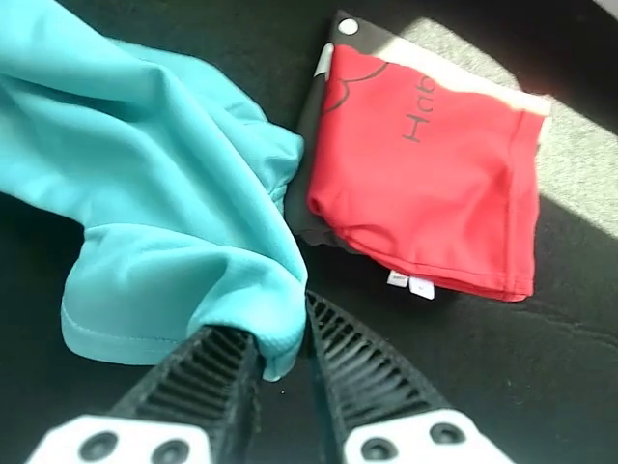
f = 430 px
estimated width of the folded red shirt at (x=435, y=185) (cm):
16.8
the folded red shirt at (x=435, y=185) depth estimate (cm):
27.0
